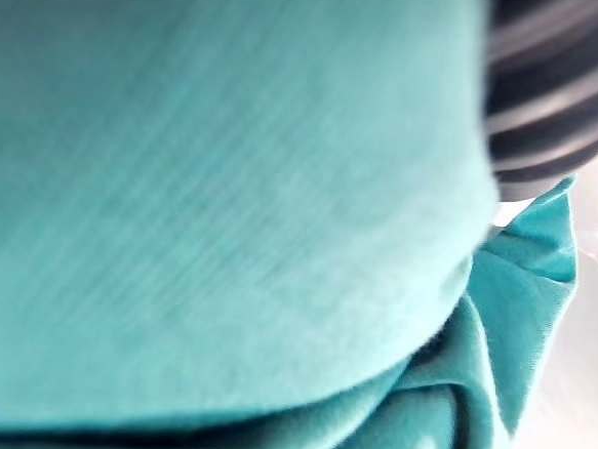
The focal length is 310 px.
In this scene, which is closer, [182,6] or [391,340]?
[182,6]

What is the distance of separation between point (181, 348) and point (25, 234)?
0.023 metres

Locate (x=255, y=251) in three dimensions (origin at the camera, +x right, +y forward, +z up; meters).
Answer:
(-0.006, 0.042, -0.004)

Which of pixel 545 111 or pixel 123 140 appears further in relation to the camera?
pixel 545 111

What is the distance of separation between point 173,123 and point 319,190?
0.019 m

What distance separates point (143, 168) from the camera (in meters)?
0.037

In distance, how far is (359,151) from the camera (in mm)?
41

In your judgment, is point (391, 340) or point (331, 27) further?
point (391, 340)

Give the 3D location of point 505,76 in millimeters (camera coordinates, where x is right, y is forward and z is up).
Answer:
(29, 43, 21)

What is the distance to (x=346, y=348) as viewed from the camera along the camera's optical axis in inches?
2.04

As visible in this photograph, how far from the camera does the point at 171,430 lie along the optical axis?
0.046 m

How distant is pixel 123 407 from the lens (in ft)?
0.142

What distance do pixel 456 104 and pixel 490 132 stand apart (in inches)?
0.54

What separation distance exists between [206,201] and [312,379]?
0.113 ft

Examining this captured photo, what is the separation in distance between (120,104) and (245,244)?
0.021 meters

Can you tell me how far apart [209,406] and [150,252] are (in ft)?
0.084

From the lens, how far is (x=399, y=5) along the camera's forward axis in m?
0.034

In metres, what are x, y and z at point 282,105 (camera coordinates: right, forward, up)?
(-0.002, 0.037, 0.014)

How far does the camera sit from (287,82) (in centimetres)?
3.6

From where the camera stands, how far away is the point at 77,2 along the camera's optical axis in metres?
0.032

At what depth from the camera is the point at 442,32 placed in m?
0.036
